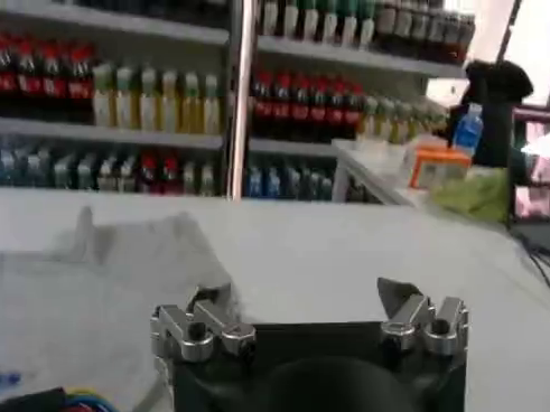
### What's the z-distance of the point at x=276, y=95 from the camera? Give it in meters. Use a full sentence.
The distance from the camera to the point at x=276, y=95 is 1.40 m.

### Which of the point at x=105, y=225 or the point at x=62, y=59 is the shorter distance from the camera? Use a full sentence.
Of the point at x=105, y=225 and the point at x=62, y=59, the shallower in depth is the point at x=105, y=225.

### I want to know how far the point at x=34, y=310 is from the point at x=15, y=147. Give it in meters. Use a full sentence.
The point at x=15, y=147 lies at a distance from the point at x=34, y=310 of about 1.36 m.

